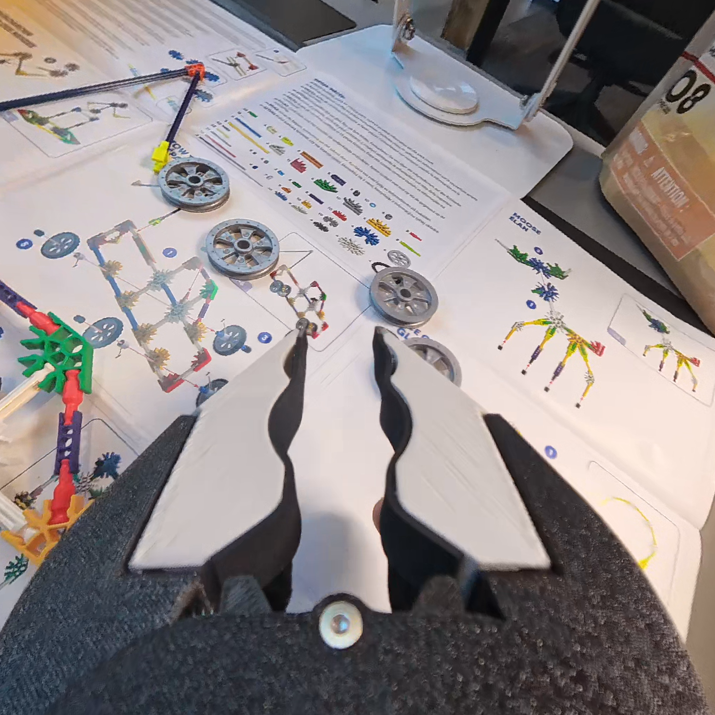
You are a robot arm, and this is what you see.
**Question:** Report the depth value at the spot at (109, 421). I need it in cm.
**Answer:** 15.3 cm

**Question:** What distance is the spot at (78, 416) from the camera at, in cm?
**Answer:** 13.9 cm

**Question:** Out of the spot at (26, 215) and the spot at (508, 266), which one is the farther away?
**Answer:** The spot at (508, 266)

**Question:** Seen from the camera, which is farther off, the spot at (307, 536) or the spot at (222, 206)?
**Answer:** The spot at (222, 206)

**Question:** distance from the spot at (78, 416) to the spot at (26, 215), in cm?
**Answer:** 12.5 cm

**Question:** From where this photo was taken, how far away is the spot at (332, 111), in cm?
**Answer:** 30.3 cm

